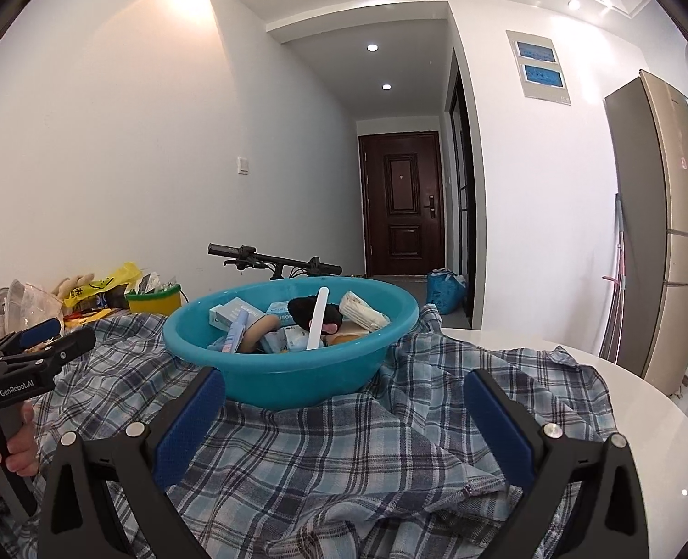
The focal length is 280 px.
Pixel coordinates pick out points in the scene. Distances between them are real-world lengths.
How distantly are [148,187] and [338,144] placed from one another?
261.4 cm

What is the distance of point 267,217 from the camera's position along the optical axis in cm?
168.3

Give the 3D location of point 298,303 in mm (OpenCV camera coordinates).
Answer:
(-59, 30, 359)

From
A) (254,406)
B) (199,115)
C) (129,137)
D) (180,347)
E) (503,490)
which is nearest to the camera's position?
(503,490)

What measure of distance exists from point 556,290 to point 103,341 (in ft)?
6.370

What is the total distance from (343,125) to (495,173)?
8.400 feet

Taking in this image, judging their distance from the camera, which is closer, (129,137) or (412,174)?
(129,137)

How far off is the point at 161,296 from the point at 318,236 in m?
2.022

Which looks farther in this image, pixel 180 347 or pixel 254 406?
pixel 254 406

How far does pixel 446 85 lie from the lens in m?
2.184

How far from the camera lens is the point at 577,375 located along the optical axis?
281mm

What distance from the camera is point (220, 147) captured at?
1.204 metres

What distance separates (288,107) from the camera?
72.00 inches

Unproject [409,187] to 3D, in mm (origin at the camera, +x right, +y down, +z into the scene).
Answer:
(971, -1360, 3961)

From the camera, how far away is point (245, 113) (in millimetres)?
1350

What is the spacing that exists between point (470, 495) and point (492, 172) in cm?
152.5

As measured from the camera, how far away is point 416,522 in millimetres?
136

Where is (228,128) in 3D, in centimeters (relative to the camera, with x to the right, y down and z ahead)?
(-60.1, -79.5, 123.6)

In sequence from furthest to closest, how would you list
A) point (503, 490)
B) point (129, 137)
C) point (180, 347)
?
1. point (129, 137)
2. point (180, 347)
3. point (503, 490)

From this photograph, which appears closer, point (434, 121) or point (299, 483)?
point (299, 483)

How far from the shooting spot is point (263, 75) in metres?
1.458

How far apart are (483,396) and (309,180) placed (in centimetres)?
240.7

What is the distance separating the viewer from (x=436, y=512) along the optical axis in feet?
0.477
